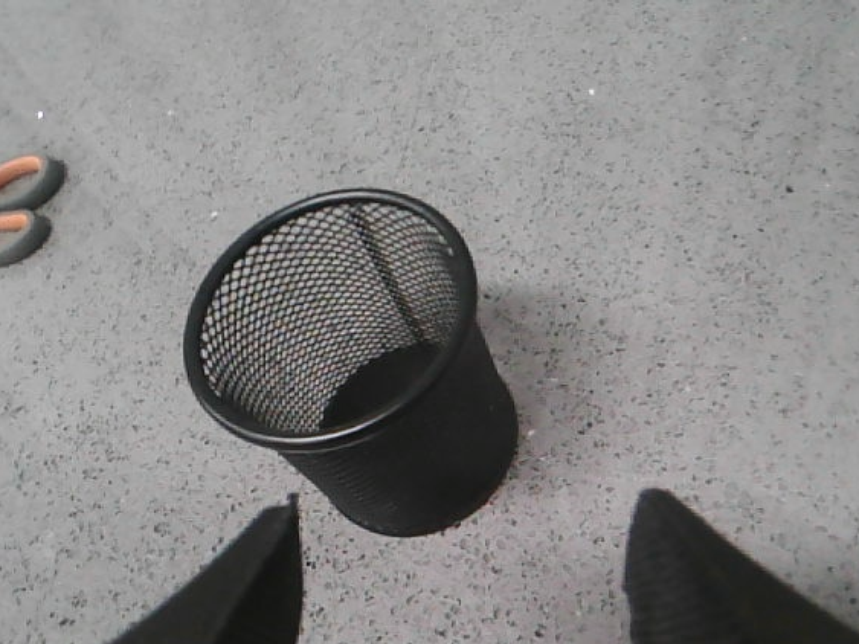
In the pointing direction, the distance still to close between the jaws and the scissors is 32.8 cm.
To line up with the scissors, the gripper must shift left.
